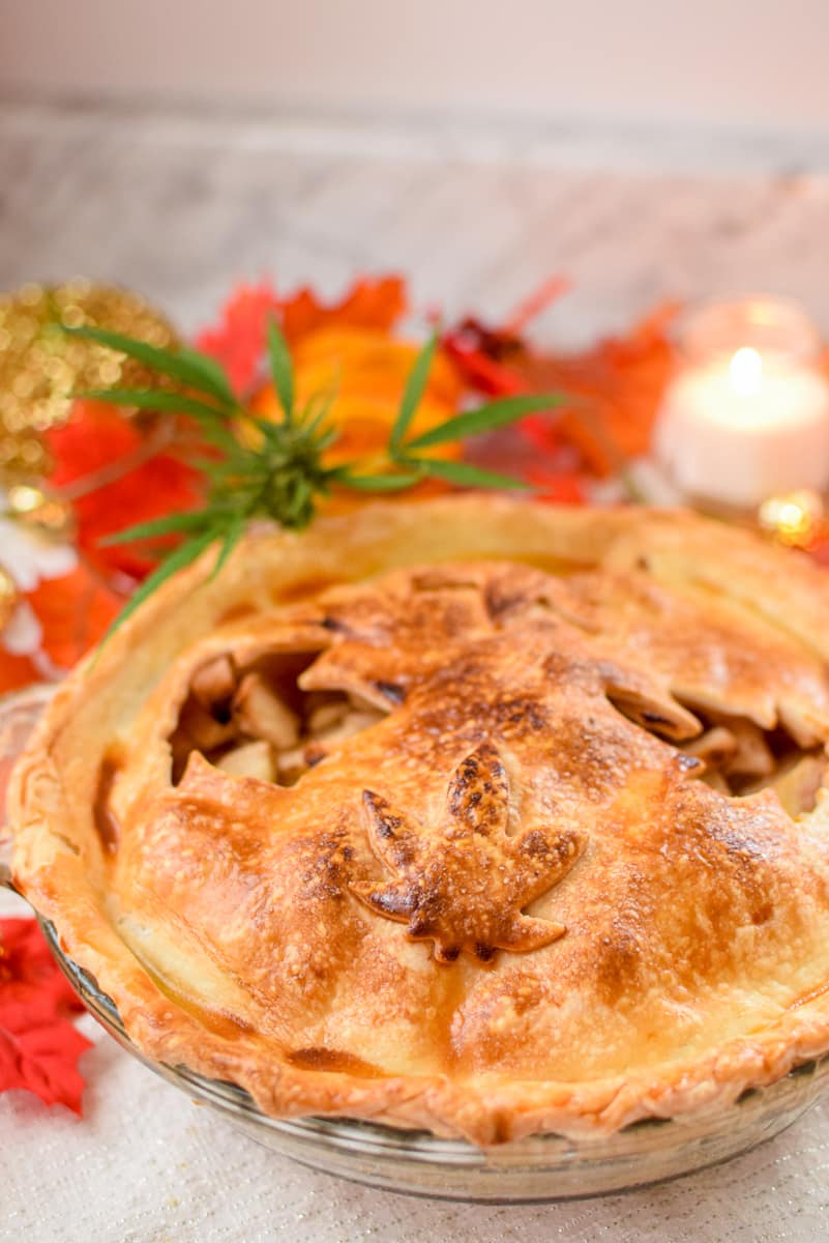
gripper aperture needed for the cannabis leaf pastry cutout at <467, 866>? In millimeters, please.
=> 57 millimeters
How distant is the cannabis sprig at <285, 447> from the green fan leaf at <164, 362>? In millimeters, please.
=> 50 millimeters
